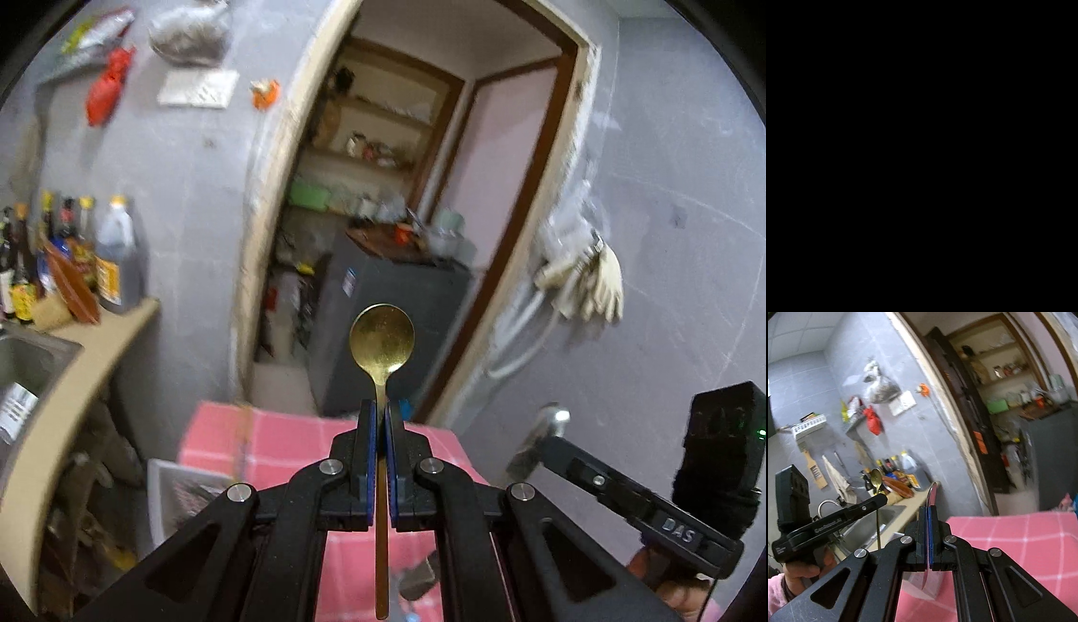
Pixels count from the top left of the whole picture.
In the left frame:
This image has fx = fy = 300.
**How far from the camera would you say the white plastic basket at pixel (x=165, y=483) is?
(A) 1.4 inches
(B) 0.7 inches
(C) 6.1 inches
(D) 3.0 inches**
C

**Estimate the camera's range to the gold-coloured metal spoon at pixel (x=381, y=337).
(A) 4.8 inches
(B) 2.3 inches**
A

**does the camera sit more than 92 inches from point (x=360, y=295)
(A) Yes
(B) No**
B

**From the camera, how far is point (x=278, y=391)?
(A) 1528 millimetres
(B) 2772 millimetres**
A

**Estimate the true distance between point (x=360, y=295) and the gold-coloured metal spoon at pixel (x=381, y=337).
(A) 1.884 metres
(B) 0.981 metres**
B

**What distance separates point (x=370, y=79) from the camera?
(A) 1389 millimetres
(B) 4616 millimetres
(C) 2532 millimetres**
A

